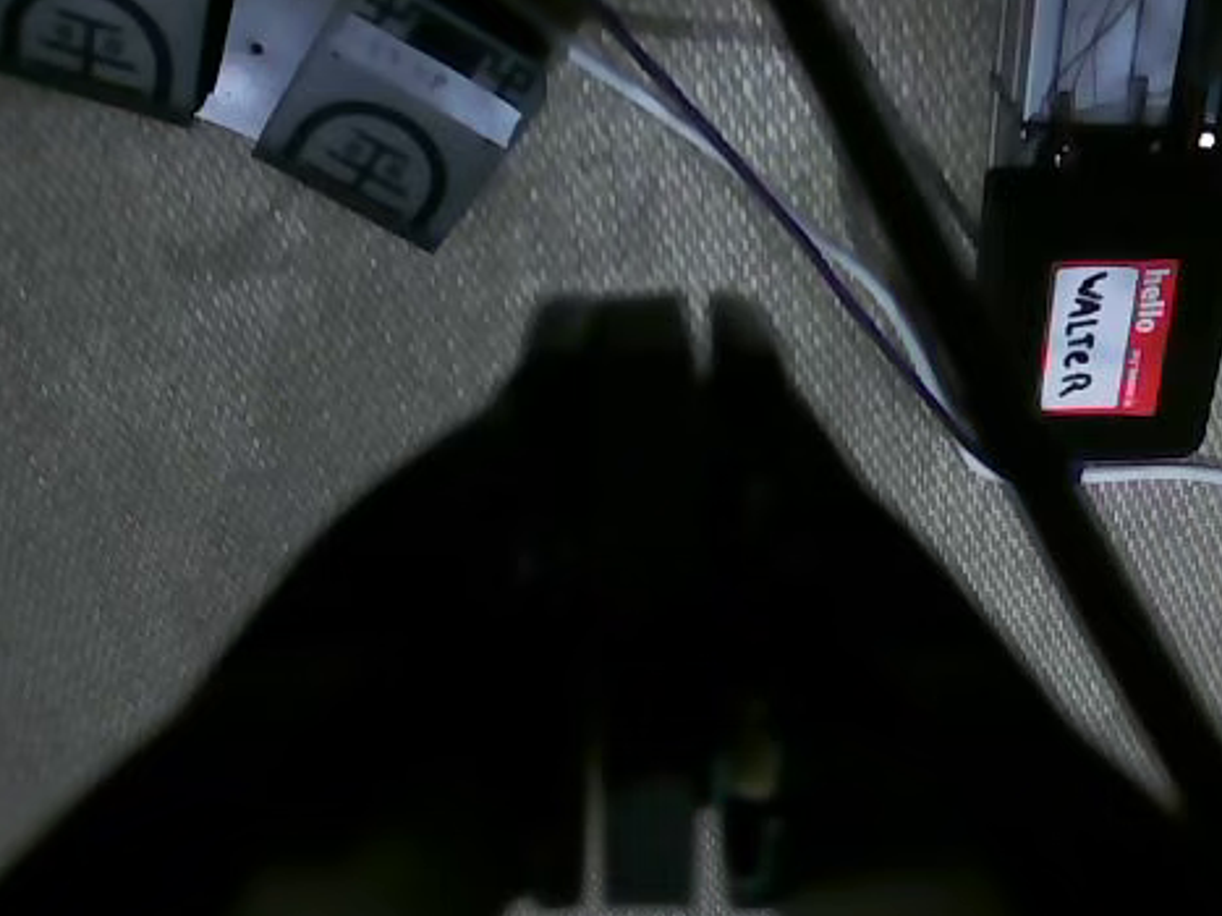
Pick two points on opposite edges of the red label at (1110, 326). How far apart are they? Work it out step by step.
Real size ≈ 6.8 cm
Endpoints: (1098, 418), (1119, 259)
Size in the image = sqrt((1119 - 1098)^2 + (418 - 259)^2) = 160 px
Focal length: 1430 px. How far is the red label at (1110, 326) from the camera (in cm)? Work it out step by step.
Depth = focal length * real size / size in the image = 1430 * 6.8 / 160 = 60.8 cm
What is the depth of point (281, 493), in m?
0.703
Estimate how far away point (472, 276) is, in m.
0.636
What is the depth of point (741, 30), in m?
0.580
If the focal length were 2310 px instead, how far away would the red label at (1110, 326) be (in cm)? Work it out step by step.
Depth = focal length * real size / size in the image = 2310 * 6.8 / 160 = 98.2 cm
